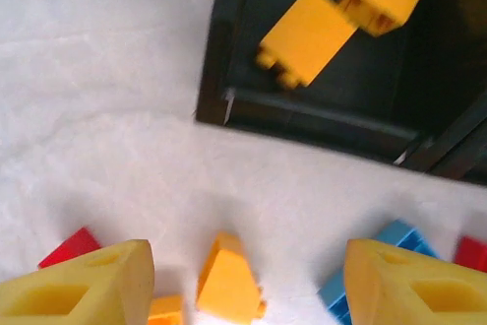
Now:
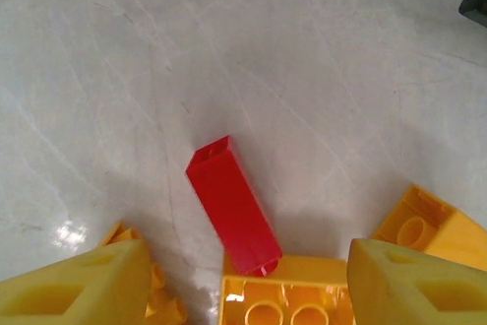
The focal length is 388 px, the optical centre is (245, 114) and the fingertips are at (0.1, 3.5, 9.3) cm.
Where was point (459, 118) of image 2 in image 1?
[240, 178]
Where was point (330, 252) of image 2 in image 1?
[172, 291]
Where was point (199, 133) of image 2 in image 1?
[63, 230]
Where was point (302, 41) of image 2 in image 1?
[118, 153]
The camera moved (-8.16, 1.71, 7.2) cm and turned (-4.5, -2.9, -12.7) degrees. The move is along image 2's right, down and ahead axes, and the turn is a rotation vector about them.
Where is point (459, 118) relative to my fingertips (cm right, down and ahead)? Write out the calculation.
Same point in image 1: (240, 178)
Lens distortion: small
With the camera's turn undone = (240, 178) rotated by (4.5, 2.9, 12.7) degrees = (249, 147)
Parallax in x = 249 - 459 = -210 px
Pixels from centre = 249 - 245 = 4 px
Depth = (focal length * move right - pixels from centre * move ahead) / parallax = (388 * (-8.16) - 4 * 7.2) / (-210) = (-3166.08 - 28.8) / (-210) = -3194.88 / (-210) = 15.2 cm
Right of the camera = (x - centre x) * depth / focal length = (459 - 245) * 15.2 / 388 = 8.4 cm
Down from the camera = (y - centre y) * depth / focal length = (118 - 114) * 15.2 / 388 = 0.2 cm
Offset = (right, down, depth) - fingertips = (8.4, 0.2, 15.2) - (0.1, 3.5, 9.3) = (8.3, -3.3, 5.9) cm
Between the fingers? no
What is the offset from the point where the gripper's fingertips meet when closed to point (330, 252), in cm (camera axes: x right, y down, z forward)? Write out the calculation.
Same point in image 1: (172, 291)
Lens distortion: small
With the camera's turn undone = (172, 291) rotated by (4.5, 2.9, 12.7) degrees = (162, 237)
Parallax in x = 162 - 330 = -168 px
Pixels from centre = 162 - 245 = -83 px
Depth = (focal length * move right - pixels from centre * move ahead) / parallax = (388 * (-8.16) - (-83) * 7.2) / (-168) = (-3166.08 - (-597.6)) / (-168) = -2568.48 / (-168) = 15.3 cm
Right of the camera = (x - centre x) * depth / focal length = (330 - 245) * 15.3 / 388 = 3.4 cm
Down from the camera = (y - centre y) * depth / focal length = (252 - 114) * 15.3 / 388 = 5.4 cm
Offset = (right, down, depth) - fingertips = (3.4, 5.4, 15.3) - (0.1, 3.5, 9.3) = (3.3, 1.9, 6.0) cm
Between the fingers? no
